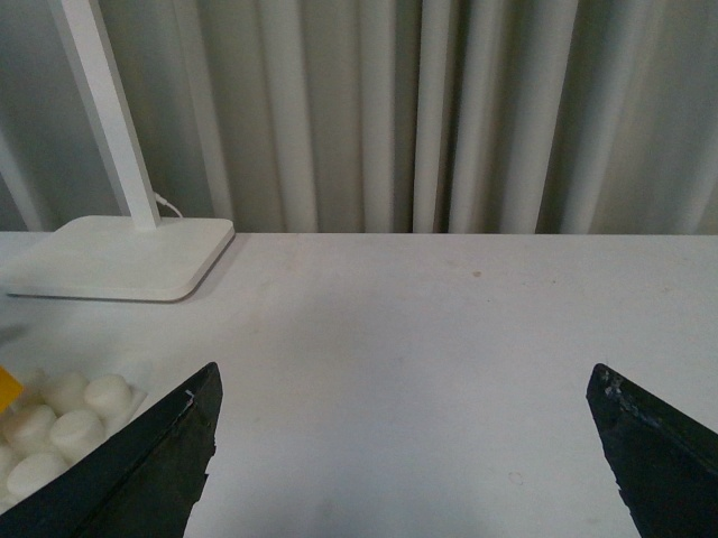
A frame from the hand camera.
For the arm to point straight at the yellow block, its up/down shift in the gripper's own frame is 11.3 centimetres down.
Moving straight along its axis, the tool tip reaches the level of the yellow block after 11.1 centimetres.
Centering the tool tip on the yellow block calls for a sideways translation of 20.8 centimetres left.
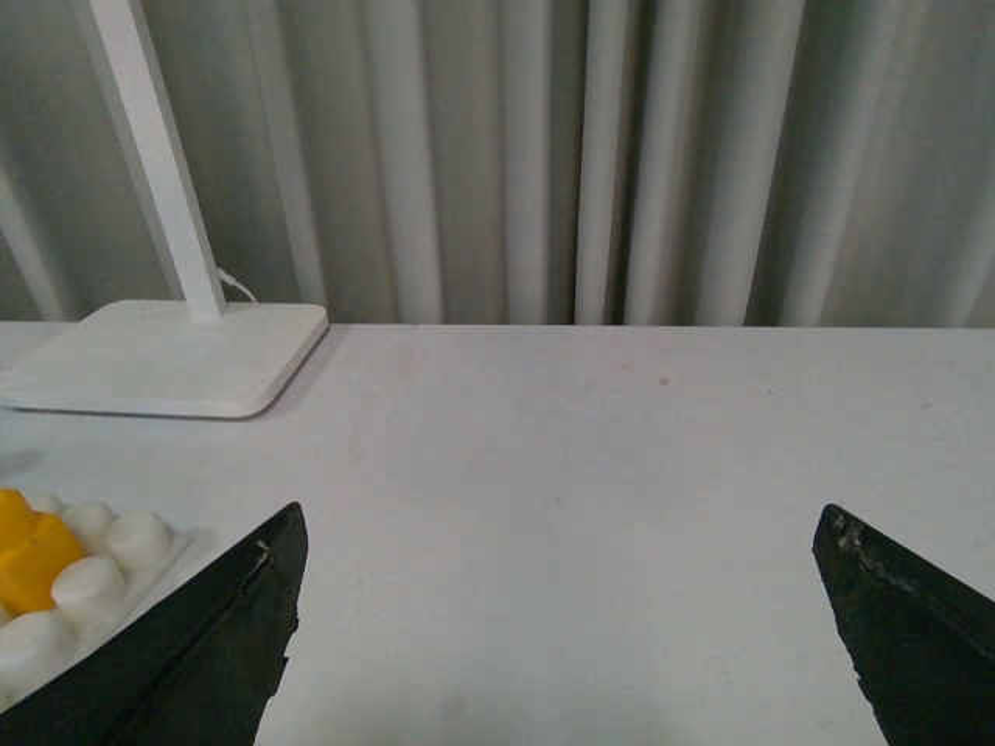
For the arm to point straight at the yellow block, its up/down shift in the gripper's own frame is 12.9 centimetres down.
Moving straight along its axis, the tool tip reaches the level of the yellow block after 12.0 centimetres.
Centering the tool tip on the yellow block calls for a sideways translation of 21.0 centimetres left.
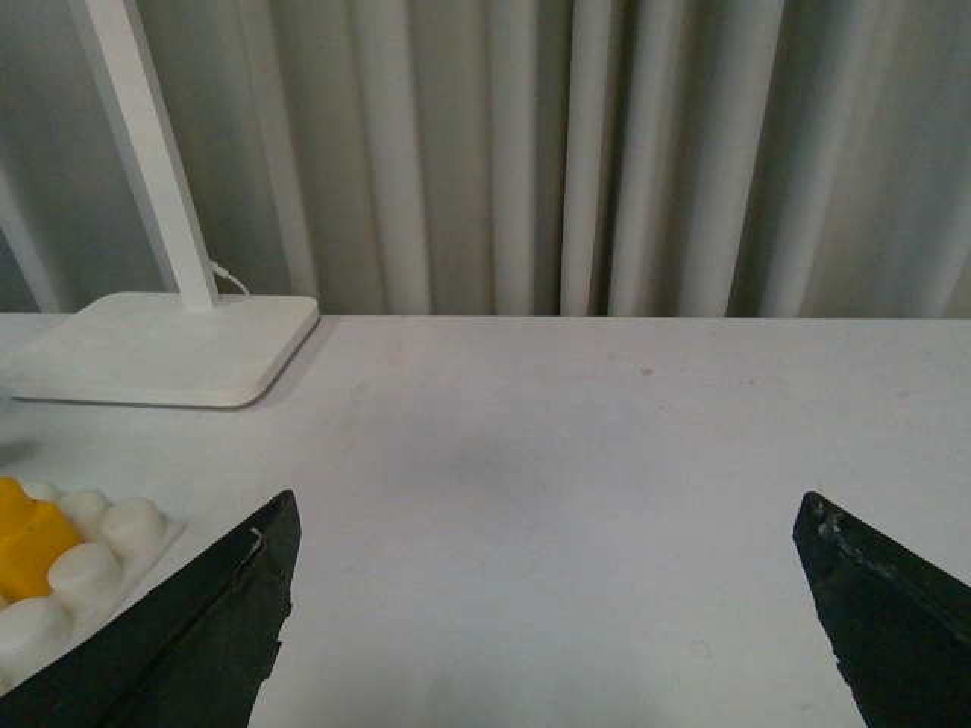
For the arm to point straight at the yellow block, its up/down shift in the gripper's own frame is 12.9 centimetres down.
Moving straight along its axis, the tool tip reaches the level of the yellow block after 12.0 centimetres.
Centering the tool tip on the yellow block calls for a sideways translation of 20.9 centimetres left.
